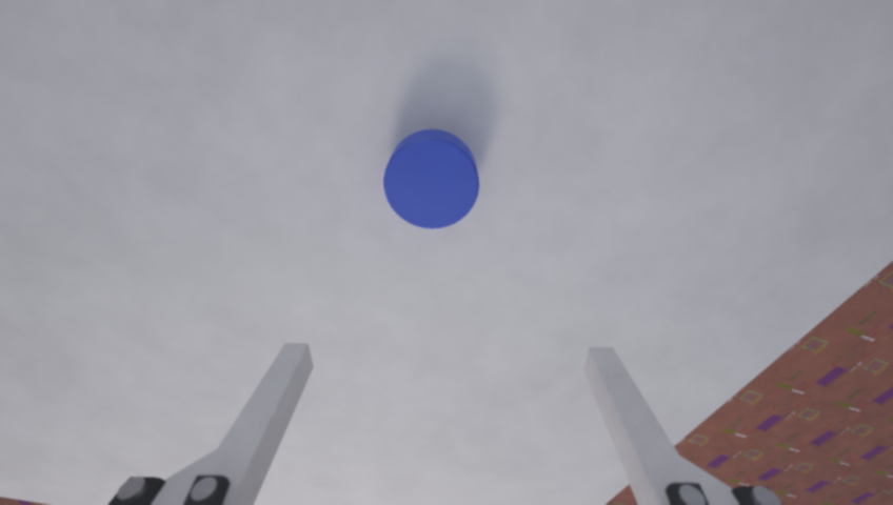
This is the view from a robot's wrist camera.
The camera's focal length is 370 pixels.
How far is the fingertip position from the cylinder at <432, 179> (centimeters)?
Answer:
11.9 cm
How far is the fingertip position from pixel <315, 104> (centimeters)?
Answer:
17.0 cm
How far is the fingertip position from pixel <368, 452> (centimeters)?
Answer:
33.4 cm
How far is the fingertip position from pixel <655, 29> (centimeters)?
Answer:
20.1 cm
